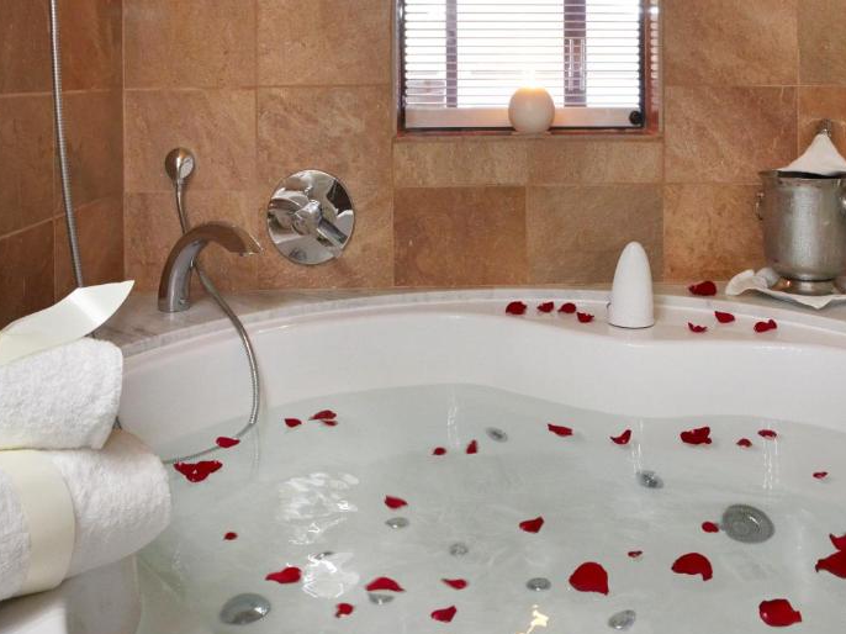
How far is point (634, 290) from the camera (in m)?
2.60
